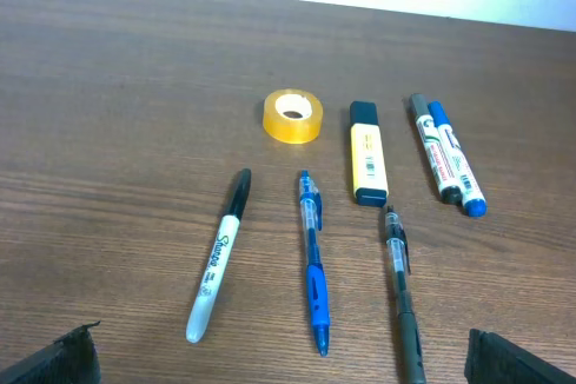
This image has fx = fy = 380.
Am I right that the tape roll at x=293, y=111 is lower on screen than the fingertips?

No.

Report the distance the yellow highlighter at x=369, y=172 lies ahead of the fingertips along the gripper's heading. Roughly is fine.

21 centimetres along the approach axis.

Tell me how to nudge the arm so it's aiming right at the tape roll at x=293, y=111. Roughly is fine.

Jog 0 centimetres to the right and 1 centimetre up.

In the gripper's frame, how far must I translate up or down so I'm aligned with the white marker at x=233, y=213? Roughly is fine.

The TCP, moving up or down in the gripper's frame to center on the white marker at x=233, y=213, needs to go 4 centimetres down.

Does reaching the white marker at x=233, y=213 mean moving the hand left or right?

Left, judging by the image.

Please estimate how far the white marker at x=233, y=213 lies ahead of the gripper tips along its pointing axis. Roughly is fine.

Something like 17 centimetres.

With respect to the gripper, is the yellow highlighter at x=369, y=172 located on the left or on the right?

I'm going with right.

